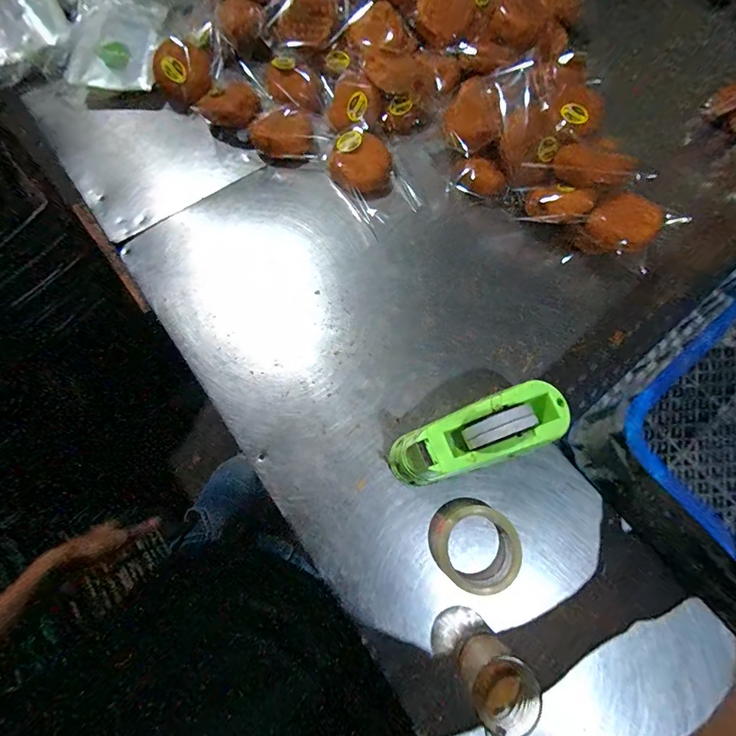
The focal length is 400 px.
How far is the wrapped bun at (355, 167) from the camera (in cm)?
63.8
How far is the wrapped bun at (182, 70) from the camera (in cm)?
68.1
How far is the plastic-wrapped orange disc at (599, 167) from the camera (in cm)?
56.5
